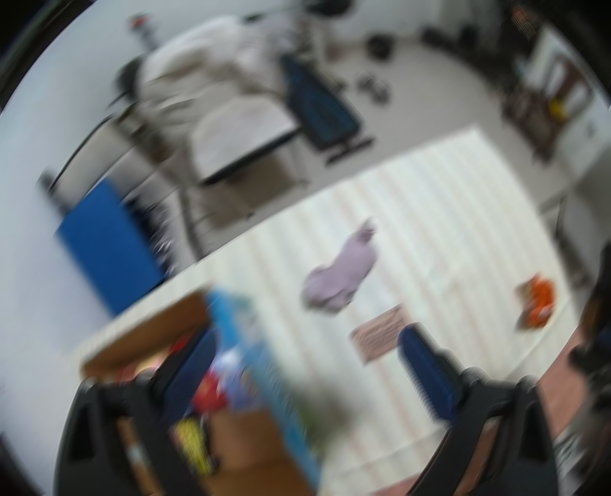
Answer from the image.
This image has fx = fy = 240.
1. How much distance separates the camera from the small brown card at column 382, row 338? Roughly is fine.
Looks like 257 millimeters.
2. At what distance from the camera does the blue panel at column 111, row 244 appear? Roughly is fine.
Approximately 588 millimeters.
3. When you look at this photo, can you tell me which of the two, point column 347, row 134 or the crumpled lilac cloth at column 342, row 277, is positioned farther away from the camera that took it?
Point column 347, row 134 is farther.
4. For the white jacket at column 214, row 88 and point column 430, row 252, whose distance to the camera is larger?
I'd go with the white jacket at column 214, row 88.
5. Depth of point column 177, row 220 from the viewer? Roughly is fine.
Estimated at 718 millimeters.
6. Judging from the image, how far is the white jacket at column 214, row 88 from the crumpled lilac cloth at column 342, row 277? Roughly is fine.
Looks like 1026 millimeters.
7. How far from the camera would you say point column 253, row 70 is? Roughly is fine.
The depth is 718 millimeters.
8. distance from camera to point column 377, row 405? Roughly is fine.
Depth: 234 millimeters.
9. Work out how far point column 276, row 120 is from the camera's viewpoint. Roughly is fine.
Somewhere near 767 millimeters.
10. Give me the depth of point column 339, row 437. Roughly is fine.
229 millimeters, roughly.
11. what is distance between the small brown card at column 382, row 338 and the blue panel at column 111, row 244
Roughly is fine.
Around 849 millimeters, point to point.
